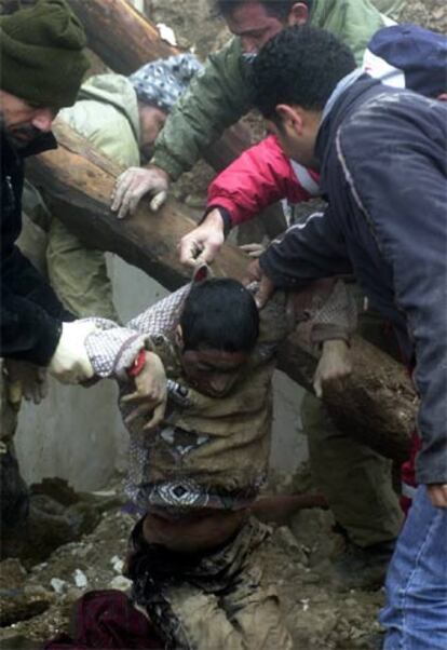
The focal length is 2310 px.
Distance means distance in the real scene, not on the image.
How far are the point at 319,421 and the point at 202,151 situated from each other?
50.1 inches

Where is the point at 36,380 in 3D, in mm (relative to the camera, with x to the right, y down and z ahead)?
(-641, 190, 7898)

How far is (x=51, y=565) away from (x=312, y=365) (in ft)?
8.69

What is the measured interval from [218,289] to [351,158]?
138 cm

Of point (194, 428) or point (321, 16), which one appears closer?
point (194, 428)

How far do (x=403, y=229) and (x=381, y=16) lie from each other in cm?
384

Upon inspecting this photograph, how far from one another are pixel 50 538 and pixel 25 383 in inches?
120

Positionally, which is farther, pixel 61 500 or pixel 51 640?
pixel 61 500

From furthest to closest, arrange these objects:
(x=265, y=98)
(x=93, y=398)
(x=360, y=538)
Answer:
(x=93, y=398) → (x=360, y=538) → (x=265, y=98)

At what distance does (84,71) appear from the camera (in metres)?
7.59

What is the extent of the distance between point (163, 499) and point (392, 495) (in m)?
2.88

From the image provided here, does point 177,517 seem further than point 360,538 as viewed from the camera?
No

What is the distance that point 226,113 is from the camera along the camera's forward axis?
9656 mm

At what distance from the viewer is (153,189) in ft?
28.6

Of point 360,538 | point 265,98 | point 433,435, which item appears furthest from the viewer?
point 360,538

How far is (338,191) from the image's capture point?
6.00 m

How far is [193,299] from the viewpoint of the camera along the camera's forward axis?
23.2ft

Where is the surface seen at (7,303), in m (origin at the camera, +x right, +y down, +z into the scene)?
(-0.65, -0.06, 6.95)

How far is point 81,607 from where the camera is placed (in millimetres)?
8328

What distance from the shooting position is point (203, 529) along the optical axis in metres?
7.58

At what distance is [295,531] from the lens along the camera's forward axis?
11.2m

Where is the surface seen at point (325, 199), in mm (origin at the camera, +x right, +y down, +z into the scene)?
(307, -378, 6941)

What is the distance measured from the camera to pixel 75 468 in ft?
42.1
